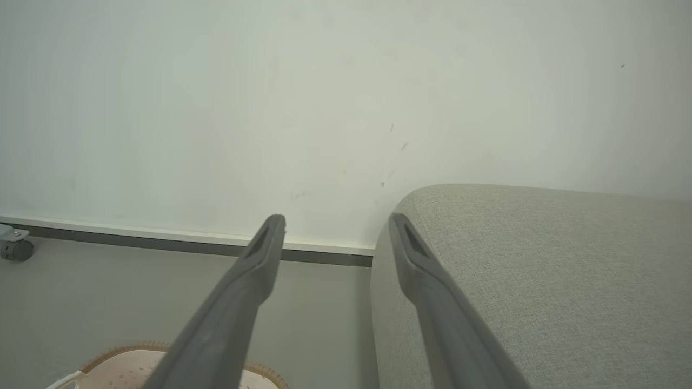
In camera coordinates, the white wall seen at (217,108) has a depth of 512 millimeters.
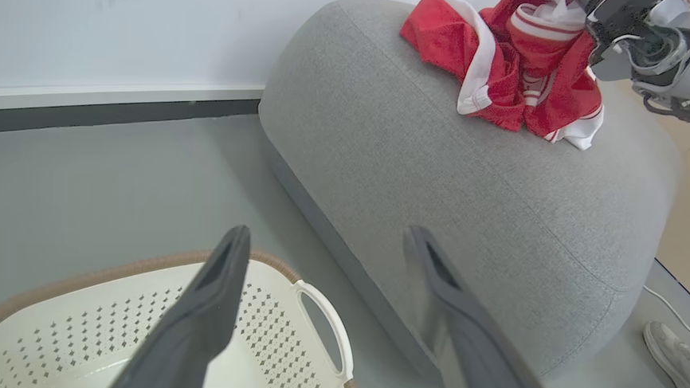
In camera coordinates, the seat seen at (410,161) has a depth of 456 millimeters.
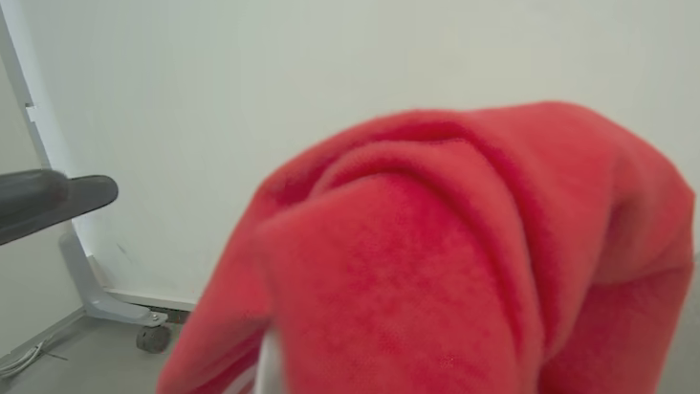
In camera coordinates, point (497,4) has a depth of 601 millimeters.
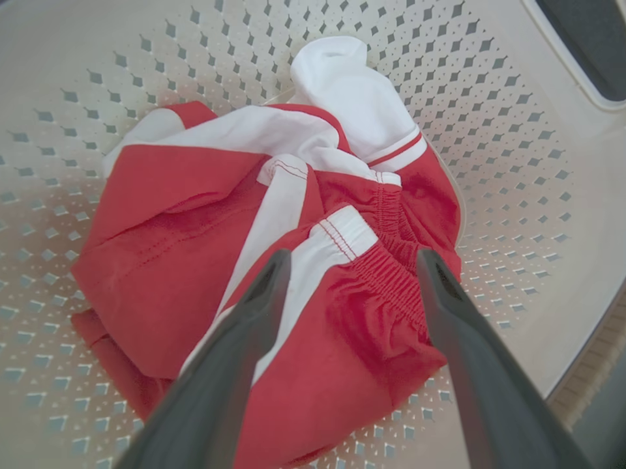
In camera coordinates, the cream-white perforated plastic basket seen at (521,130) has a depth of 163 millimeters.
